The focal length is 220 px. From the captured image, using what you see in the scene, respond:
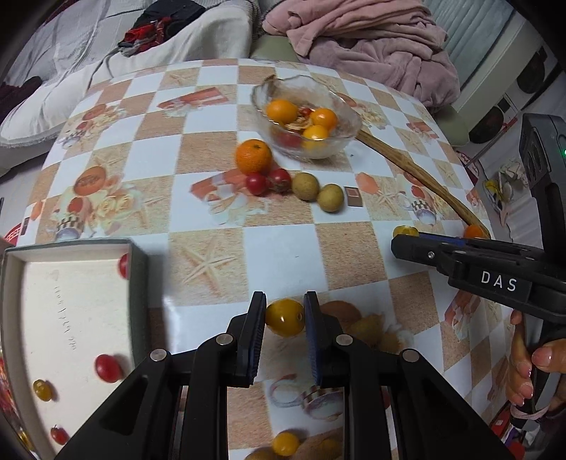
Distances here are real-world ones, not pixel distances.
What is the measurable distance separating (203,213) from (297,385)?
0.17m

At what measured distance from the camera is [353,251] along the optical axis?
0.20 metres

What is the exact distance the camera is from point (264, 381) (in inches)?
5.59

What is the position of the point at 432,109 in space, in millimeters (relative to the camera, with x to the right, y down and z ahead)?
(550, -491, 563)

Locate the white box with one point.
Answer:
[71, 318]

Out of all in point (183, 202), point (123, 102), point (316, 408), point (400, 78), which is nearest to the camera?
point (316, 408)

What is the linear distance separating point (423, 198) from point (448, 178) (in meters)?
0.12

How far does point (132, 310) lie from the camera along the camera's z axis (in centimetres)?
11.5

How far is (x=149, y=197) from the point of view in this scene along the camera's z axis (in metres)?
0.18

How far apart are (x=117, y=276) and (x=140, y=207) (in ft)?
0.23

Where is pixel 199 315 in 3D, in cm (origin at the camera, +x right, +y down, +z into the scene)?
(-6.6, 5.6, 15.2)

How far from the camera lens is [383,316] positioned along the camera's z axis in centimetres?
18.1

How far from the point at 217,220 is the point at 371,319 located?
155 mm

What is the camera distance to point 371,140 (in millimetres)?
266

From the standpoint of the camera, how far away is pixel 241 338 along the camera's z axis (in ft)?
0.27

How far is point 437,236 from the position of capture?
0.15 metres

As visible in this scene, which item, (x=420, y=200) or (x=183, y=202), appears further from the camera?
(x=420, y=200)

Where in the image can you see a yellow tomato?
(285, 317)

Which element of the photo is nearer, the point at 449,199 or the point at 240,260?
the point at 240,260
